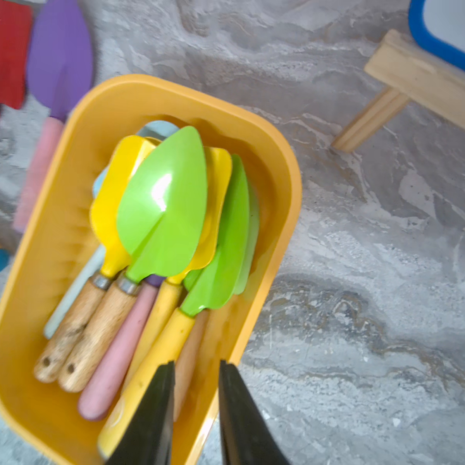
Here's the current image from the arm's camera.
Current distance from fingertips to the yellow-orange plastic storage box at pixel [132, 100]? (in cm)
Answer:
17.1 cm
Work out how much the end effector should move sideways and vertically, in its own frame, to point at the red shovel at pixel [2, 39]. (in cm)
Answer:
19.6 cm left, 13.0 cm up
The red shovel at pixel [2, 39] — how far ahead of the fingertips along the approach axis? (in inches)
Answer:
9.6 in
